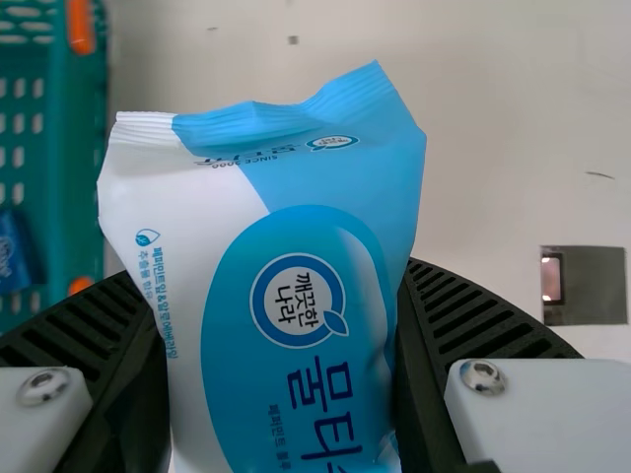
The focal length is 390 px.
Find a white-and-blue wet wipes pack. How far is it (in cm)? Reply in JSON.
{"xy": [259, 221], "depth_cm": 8.4}
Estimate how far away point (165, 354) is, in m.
0.09
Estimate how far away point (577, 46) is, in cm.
30.5
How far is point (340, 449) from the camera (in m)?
0.09
